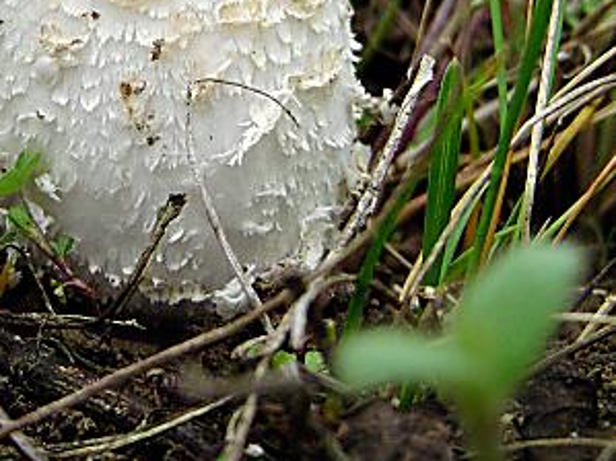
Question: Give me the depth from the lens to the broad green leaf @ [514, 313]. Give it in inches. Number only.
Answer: 6.8

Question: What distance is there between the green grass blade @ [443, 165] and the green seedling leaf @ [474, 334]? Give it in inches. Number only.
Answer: 3.8

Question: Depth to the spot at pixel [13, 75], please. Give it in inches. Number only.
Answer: 11.6

